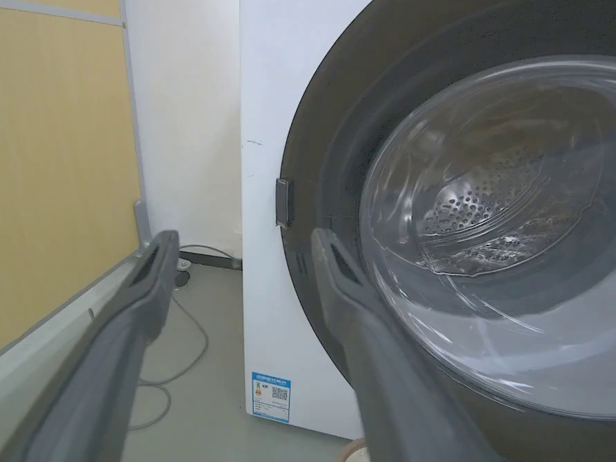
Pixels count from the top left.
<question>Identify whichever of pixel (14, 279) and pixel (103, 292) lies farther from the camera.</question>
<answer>pixel (103, 292)</answer>
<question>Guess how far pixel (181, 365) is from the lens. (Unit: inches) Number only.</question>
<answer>30.0</answer>
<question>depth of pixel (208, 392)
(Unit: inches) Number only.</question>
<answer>27.7</answer>
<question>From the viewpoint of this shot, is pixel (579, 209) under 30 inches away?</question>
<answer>Yes.</answer>
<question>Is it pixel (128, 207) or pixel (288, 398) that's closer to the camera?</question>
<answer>pixel (288, 398)</answer>
